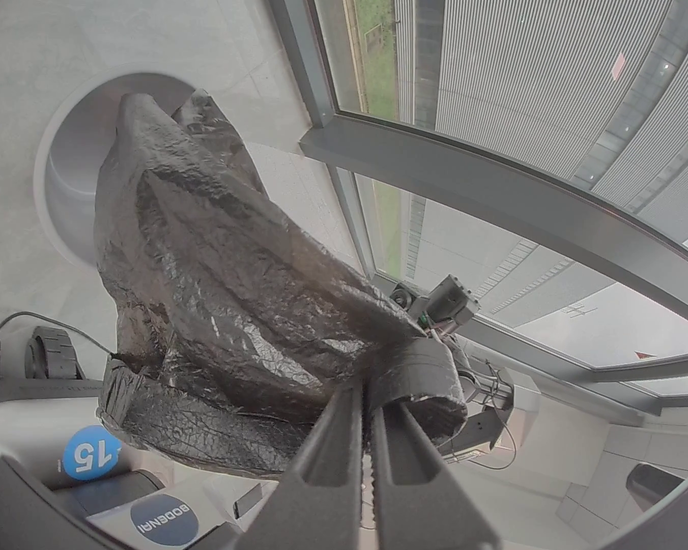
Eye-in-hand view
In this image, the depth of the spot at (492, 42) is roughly 0.338 metres.
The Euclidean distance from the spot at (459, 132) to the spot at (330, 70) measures 0.392 metres.
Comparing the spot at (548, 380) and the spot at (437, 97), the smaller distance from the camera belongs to the spot at (437, 97).
